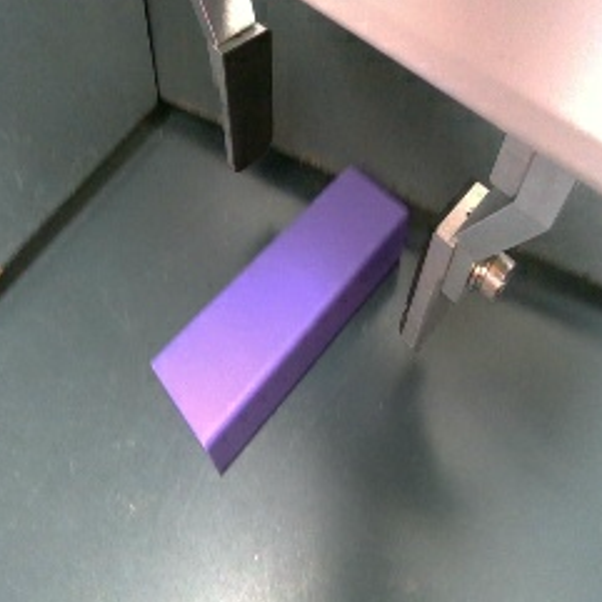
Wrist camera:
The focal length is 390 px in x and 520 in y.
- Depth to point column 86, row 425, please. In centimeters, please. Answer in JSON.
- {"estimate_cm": 14.2}
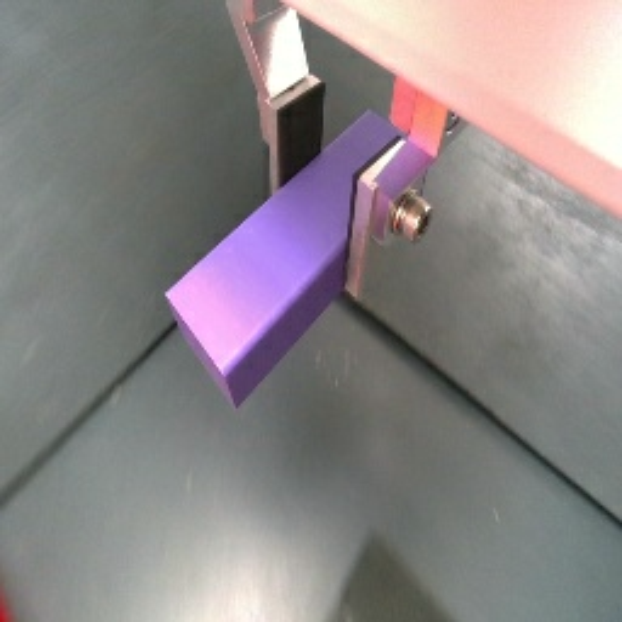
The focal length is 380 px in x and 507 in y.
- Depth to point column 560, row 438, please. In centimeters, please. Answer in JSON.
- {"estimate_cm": 26.7}
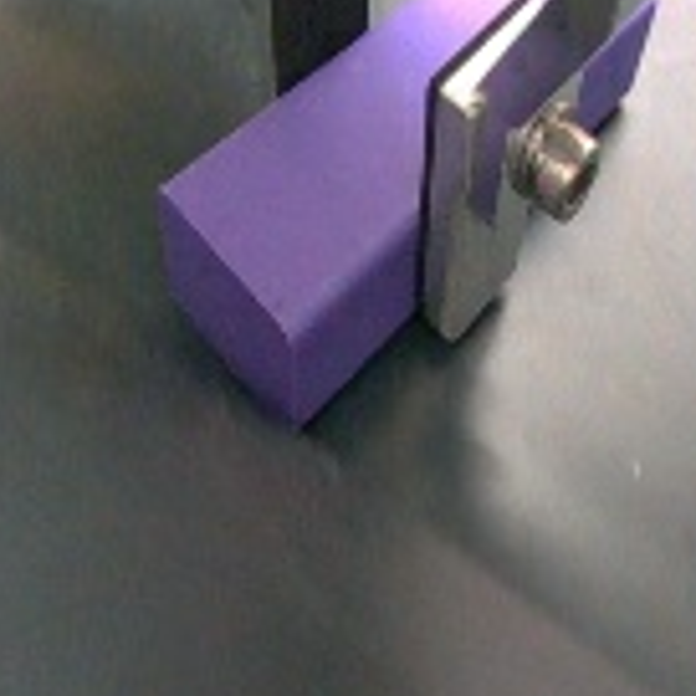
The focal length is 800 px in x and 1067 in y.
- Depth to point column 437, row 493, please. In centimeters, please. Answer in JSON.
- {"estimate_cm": 12.8}
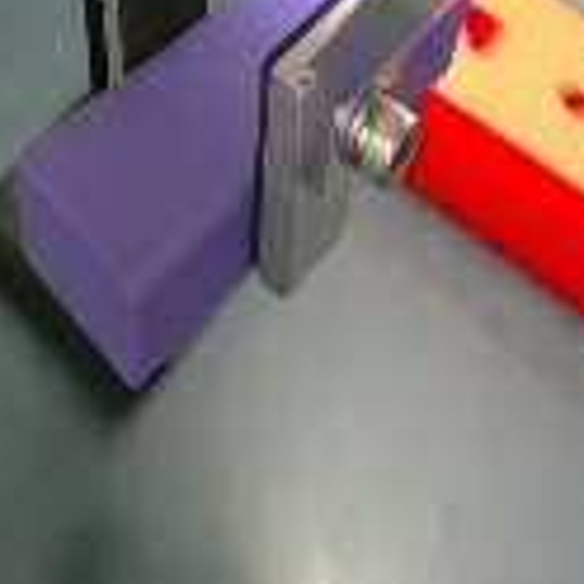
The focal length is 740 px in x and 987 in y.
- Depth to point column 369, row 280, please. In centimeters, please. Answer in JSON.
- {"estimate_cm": 35.8}
